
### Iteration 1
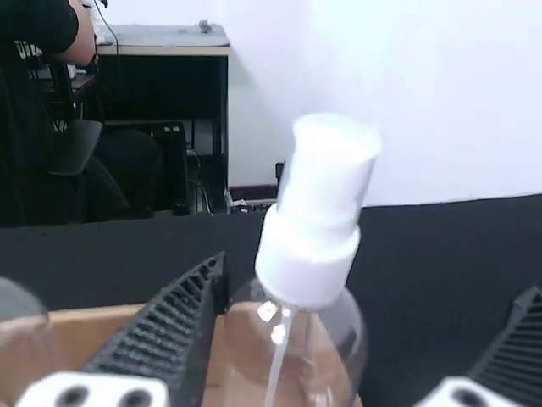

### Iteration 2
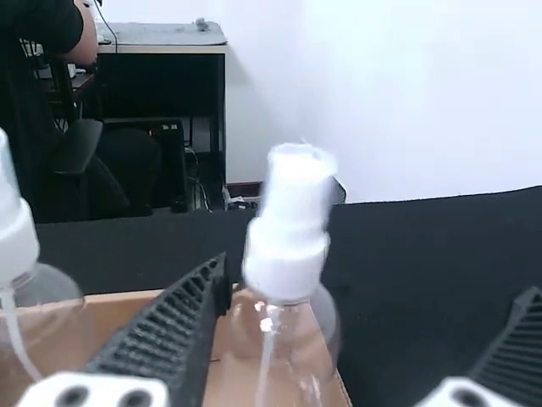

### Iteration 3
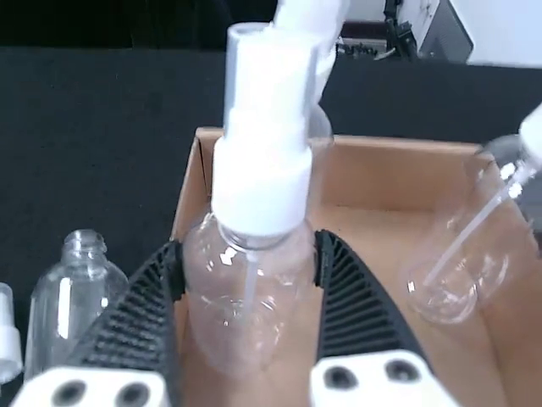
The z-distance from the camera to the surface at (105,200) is 24 cm.
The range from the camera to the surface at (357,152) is 20 cm.
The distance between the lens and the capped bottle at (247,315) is 13 cm.
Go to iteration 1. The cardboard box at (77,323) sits 16 cm from the camera.
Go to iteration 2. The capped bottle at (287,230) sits 13 cm from the camera.
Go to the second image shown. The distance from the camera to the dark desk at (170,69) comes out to 147 cm.
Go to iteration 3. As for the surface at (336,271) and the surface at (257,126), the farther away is the surface at (336,271).
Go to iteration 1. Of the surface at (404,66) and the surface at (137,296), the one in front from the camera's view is the surface at (137,296).
